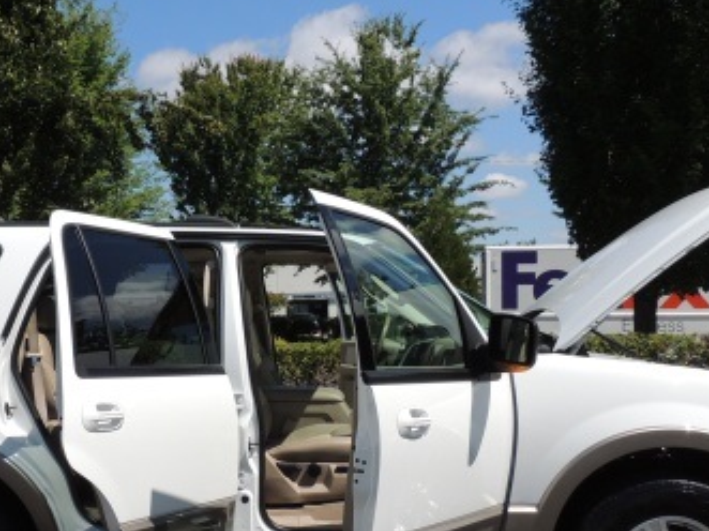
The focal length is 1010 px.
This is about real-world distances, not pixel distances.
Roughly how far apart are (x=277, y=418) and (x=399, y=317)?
1.46m

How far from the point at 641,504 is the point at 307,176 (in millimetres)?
21454

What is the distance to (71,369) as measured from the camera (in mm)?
3738

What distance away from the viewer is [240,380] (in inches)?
180

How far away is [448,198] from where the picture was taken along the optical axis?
85.2ft

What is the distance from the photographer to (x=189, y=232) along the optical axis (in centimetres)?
479

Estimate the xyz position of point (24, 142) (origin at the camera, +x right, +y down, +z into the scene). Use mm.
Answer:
(-4386, -1652, 13107)

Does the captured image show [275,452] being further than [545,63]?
No

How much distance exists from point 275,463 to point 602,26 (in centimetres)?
1016

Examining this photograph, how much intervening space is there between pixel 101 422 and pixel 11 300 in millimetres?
899

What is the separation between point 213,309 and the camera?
15.4 feet

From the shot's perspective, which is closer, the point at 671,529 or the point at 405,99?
the point at 671,529

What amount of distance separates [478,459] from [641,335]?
10.7 meters

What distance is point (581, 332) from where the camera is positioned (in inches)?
182

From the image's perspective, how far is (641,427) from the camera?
4353 millimetres

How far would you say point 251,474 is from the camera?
4486 mm

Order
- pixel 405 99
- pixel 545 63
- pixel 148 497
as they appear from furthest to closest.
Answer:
pixel 405 99 → pixel 545 63 → pixel 148 497

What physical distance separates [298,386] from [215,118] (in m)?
22.0

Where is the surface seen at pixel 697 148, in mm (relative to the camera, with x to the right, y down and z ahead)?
(4192, -1429, 13231)

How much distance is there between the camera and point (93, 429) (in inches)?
151

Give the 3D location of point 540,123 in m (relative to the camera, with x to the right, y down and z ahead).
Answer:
(2.65, -2.05, 15.17)

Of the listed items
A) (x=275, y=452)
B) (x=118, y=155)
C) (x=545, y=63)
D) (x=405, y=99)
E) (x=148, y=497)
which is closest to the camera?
(x=148, y=497)

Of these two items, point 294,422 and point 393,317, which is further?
point 294,422
